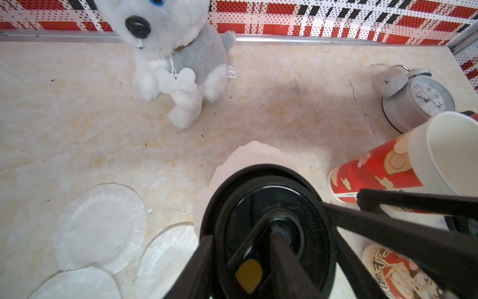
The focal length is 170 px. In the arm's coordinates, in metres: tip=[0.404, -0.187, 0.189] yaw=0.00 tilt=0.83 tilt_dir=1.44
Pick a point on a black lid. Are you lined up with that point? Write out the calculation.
Black lid: at (267, 202)
Spot straight below the gripper: (241, 242)
Offset right in the picture ≈ 0.014 m
Offset up in the picture ≈ 0.021 m
Picture right, in the arm's axes = (cos(yaw), sin(yaw)) = (cos(0.00), sin(0.00)) = (1.000, 0.000)
Picture up, in the arm's axes = (-sin(yaw), cos(yaw)) = (0.000, 1.000)
Move = offset right * picture right + offset up * picture up = 0.014 * (1.000, 0.000) + 0.021 * (0.000, 1.000) = (0.014, 0.021) m
New position = tip + move = (0.404, -0.187) + (0.014, 0.021) = (0.418, -0.166) m
Distance to move = sqrt(0.014^2 + 0.021^2) = 0.025 m
Lined up (within 0.02 m)? 0.025 >= 0.02, so no
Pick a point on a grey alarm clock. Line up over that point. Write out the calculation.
Grey alarm clock: at (418, 99)
Spot straight below the gripper: (241, 242)
Offset right in the picture ≈ 0.373 m
Offset up in the picture ≈ 0.214 m
Picture right, in the arm's axes = (cos(yaw), sin(yaw)) = (cos(0.00), sin(0.00)) = (1.000, 0.000)
Picture up, in the arm's axes = (-sin(yaw), cos(yaw)) = (0.000, 1.000)
Move = offset right * picture right + offset up * picture up = 0.373 * (1.000, 0.000) + 0.214 * (0.000, 1.000) = (0.373, 0.214) m
New position = tip + move = (0.404, -0.187) + (0.373, 0.214) = (0.777, 0.027) m
Distance to move = sqrt(0.373^2 + 0.214^2) = 0.430 m
Already lined up (within 0.02 m)? 0.430 >= 0.02, so no
